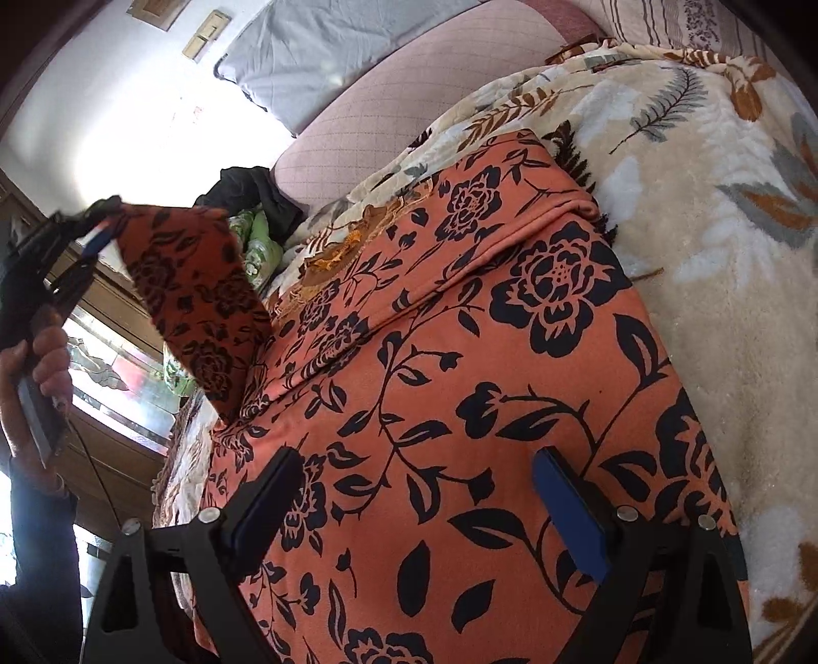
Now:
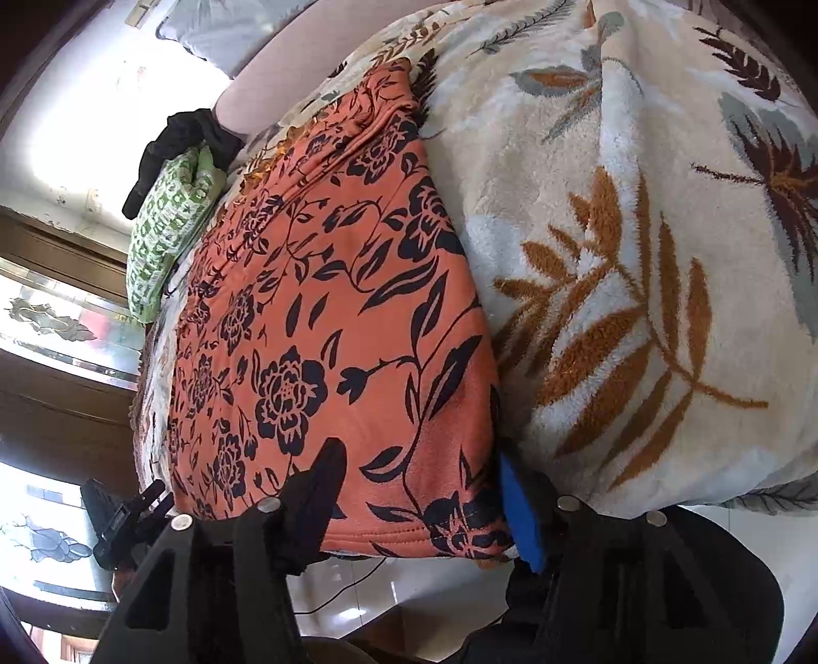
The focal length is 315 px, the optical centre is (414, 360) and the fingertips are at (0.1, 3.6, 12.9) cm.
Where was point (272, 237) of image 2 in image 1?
[351, 388]
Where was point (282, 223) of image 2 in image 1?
[369, 369]
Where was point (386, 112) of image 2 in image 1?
[548, 212]
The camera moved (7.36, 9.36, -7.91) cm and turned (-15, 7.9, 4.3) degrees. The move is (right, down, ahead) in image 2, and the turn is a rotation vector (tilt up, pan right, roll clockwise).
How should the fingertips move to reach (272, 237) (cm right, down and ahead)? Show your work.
Match in image 1: (351, 388)
Lens distortion: too large to triangulate
Estimated depth ≈ 27.5 cm
Right of the camera ≈ -14.3 cm
Down from the camera ≈ -12.4 cm
From the fingertips = (right, down, depth) − fingertips = (-14.3, -12.4, 27.5) − (0.1, 3.6, 12.9) = (-14.4, -16.0, 14.6) cm
Between the fingers? no
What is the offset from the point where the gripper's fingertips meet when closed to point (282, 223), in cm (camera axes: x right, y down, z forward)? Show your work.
Match in image 1: (369, 369)
Lens distortion: too large to triangulate
Estimated depth ≈ 26.7 cm
Right of the camera ≈ -12.9 cm
Down from the camera ≈ -13.4 cm
From the fingertips = (right, down, depth) − fingertips = (-12.9, -13.4, 26.7) − (0.1, 3.6, 12.9) = (-13.0, -17.0, 13.8) cm
Between the fingers? no
